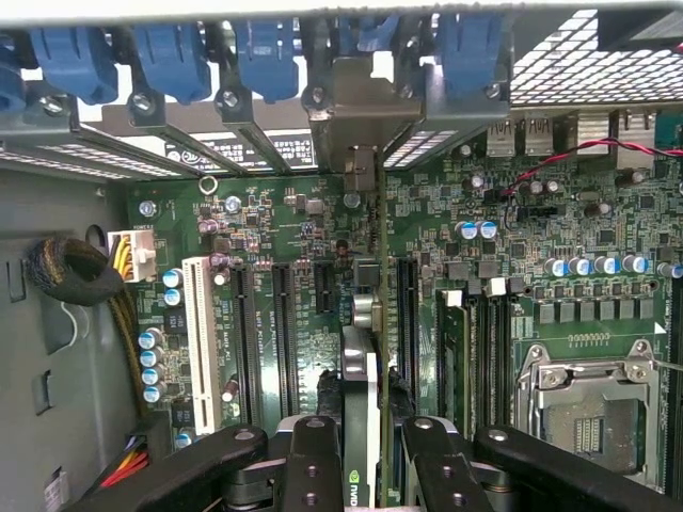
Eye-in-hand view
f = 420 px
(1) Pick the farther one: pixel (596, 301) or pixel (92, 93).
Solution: Pixel (596, 301)
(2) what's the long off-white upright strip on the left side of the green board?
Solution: An expansion card slot
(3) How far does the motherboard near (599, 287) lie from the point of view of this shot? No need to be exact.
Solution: 214 mm
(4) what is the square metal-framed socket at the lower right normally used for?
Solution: It holds a processor and connects it to the board.
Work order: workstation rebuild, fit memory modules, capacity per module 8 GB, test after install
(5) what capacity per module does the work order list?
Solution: 8 GB
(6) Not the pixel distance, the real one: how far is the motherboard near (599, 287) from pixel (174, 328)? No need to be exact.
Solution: 216 mm
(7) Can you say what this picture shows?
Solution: A robot gripper is holding a graphics card inside an open computer case, above a green motherboard.
